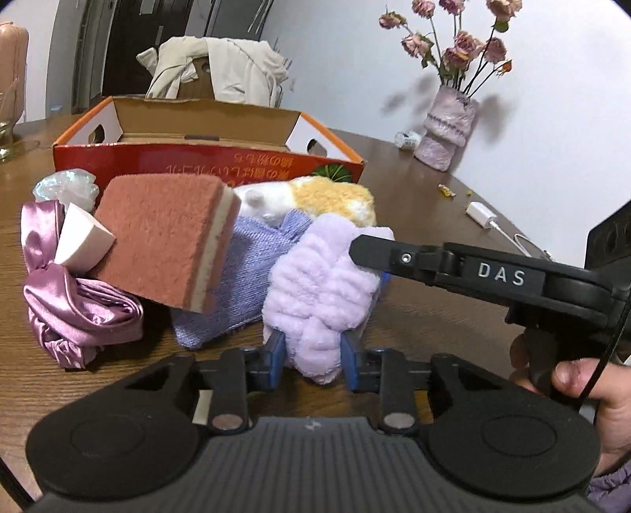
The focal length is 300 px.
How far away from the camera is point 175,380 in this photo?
7.6 cm

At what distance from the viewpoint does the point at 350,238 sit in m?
0.176

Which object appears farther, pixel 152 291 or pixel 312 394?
pixel 312 394

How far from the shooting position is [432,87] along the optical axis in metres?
0.809

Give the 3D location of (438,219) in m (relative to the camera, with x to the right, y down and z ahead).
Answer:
(0.204, -0.072, 0.453)

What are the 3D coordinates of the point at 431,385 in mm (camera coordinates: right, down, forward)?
(40, 42, 89)

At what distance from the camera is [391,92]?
985 mm

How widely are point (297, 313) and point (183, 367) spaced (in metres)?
0.077

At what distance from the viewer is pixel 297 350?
0.496 feet

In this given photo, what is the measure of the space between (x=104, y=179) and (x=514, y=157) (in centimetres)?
85.0

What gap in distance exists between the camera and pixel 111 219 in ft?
0.489

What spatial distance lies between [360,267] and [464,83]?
804 mm

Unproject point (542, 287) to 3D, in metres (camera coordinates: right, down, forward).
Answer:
(0.087, 0.009, 0.088)

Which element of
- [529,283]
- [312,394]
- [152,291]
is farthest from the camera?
[312,394]

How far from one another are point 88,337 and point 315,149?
37.7cm

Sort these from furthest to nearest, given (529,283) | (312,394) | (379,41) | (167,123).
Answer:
1. (379,41)
2. (167,123)
3. (312,394)
4. (529,283)

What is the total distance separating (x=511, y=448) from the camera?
41mm

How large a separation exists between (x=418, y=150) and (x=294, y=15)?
182.3cm

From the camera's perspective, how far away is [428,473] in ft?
0.136

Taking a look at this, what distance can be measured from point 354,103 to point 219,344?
1.295 meters

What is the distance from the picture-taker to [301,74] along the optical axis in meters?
1.605

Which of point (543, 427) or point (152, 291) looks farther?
point (152, 291)

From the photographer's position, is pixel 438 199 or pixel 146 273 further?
pixel 438 199
